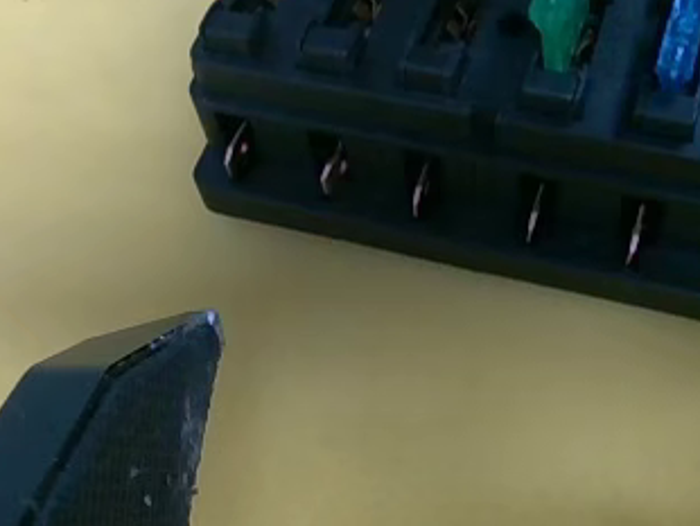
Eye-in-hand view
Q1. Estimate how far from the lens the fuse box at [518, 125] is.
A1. 12.5 cm

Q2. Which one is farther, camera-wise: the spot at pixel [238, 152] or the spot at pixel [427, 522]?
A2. The spot at pixel [238, 152]

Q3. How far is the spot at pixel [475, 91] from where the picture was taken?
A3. 12.9 cm

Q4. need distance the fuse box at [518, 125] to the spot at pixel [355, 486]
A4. 5.6 cm

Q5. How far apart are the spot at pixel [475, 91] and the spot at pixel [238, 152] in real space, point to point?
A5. 4.2 cm

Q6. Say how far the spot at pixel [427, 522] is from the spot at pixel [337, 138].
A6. 6.0 cm

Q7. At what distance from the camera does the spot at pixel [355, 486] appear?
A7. 12.6 cm

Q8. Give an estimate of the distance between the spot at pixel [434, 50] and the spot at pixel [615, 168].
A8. 3.1 cm

